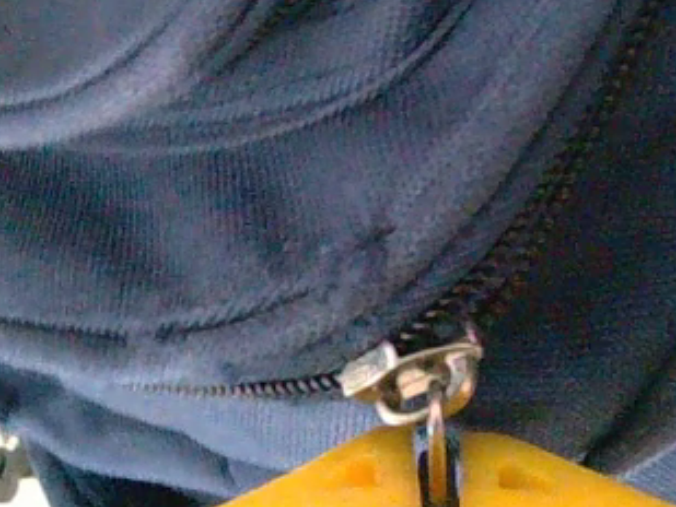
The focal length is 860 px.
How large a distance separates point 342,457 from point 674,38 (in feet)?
0.222

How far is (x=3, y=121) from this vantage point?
12.4cm

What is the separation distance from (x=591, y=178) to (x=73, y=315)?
0.071 meters

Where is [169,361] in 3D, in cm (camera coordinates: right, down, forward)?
(-2.0, 1.3, 11.1)

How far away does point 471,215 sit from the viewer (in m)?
0.101

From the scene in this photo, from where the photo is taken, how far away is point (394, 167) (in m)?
0.103

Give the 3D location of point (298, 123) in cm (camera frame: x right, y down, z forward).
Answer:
(-0.5, -1.7, 10.9)

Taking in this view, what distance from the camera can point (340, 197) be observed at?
0.106 m

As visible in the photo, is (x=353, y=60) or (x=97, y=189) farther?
(x=97, y=189)

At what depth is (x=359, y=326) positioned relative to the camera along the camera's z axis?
103 millimetres

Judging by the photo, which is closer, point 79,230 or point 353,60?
point 353,60

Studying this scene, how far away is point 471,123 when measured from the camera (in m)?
0.098

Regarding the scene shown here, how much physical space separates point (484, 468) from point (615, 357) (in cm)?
3.9

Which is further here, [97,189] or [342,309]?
[97,189]

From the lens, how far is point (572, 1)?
0.095 metres

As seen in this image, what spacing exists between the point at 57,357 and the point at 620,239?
0.076 meters

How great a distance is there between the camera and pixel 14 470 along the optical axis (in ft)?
1.267

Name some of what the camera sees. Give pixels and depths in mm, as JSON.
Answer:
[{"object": "zipper", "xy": [574, 154], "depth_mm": 105}]
